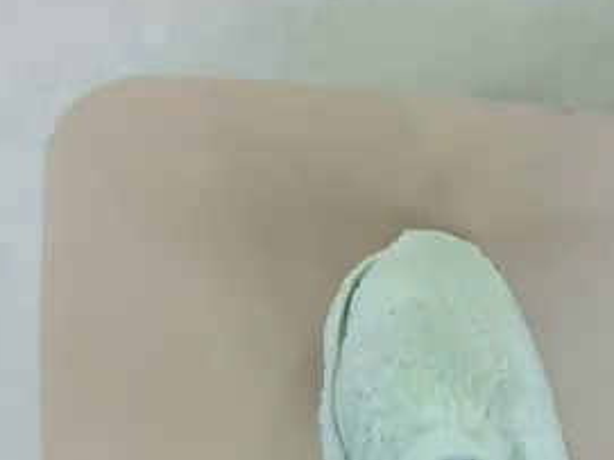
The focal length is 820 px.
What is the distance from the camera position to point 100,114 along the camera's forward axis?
0.343 meters

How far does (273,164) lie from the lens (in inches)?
12.98

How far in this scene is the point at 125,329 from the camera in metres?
0.351

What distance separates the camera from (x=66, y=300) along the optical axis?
35.4 cm

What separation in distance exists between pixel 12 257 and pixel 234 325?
42.23 inches

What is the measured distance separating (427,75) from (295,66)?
0.191m

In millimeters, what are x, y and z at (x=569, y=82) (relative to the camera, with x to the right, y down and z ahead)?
(372, -211, 1117)

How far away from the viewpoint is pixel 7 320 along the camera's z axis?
1.327m

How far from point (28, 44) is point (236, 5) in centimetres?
35.4

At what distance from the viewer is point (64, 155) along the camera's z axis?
0.347 meters

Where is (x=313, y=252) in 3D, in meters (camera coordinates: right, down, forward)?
(0.003, 0.009, 0.331)

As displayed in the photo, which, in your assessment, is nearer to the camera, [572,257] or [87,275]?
[572,257]

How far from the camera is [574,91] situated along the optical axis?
1.118 m

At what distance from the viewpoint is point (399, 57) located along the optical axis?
1.156 metres

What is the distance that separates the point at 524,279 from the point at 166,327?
0.151m

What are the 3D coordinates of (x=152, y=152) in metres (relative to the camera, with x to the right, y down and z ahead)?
(-0.064, -0.032, 0.339)

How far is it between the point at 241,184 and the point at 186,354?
0.253 ft

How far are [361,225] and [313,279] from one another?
3.0 centimetres

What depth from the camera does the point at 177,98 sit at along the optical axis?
13.21 inches
